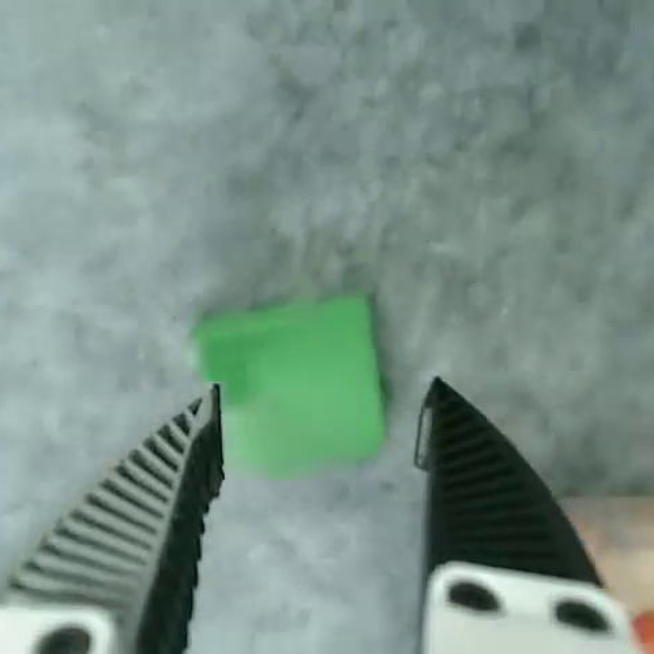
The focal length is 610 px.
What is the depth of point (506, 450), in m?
0.105
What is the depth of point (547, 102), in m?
0.116
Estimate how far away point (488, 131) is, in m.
0.118
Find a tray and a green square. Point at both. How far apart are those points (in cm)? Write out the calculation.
Tray: at (651, 523), depth ~ 14.6 cm
Green square: at (293, 383), depth ~ 12.7 cm
Difference in the image plane ~ 9.1 cm
Depth difference = 14.6 - 12.7 = 1.9 cm
Total distance = sqrt(difference in the image plane**2 + depth difference**2) = sqrt(9.1**2 + 1.9**2) = 9.3 cm
